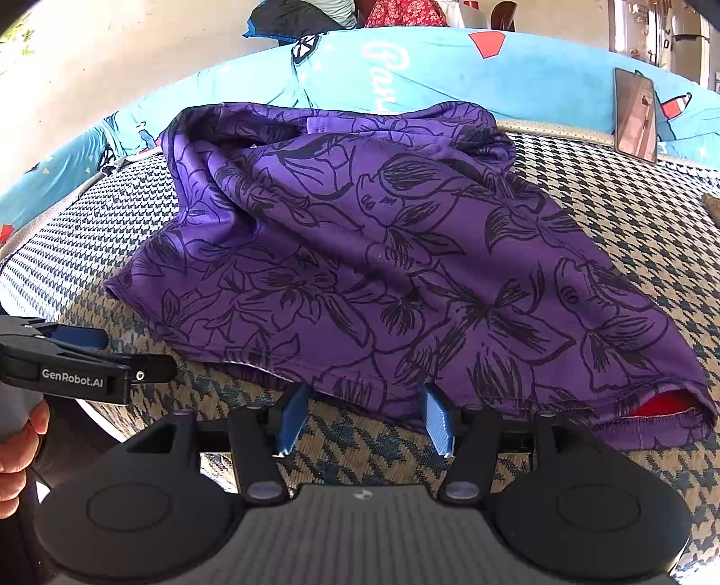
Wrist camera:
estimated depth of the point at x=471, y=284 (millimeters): 202
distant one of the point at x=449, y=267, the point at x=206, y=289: point at x=206, y=289
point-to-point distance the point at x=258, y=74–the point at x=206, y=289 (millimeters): 538
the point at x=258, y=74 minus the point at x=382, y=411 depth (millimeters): 360
